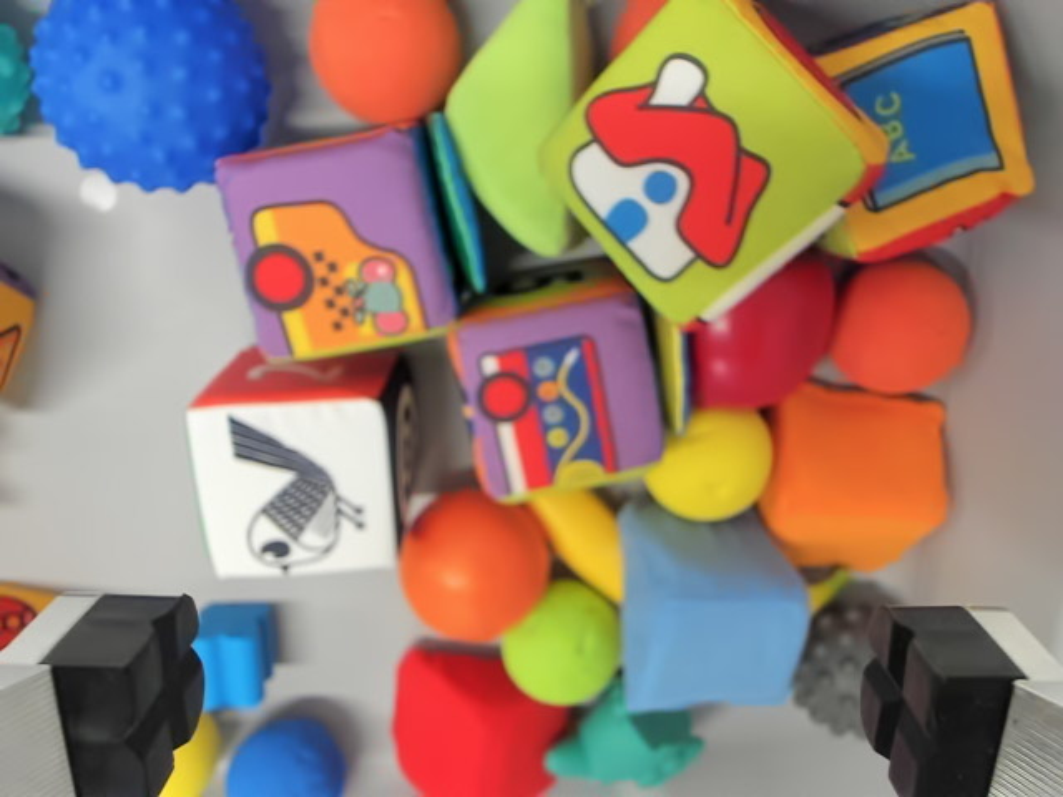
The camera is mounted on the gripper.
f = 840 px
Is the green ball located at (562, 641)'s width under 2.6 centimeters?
No

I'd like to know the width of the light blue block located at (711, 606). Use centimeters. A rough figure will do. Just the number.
8

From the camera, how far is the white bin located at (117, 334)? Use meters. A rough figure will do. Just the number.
0.40

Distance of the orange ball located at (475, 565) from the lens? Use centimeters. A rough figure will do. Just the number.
38

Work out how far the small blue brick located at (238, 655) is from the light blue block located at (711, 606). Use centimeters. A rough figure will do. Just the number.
23

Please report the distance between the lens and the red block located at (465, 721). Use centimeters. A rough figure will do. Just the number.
42

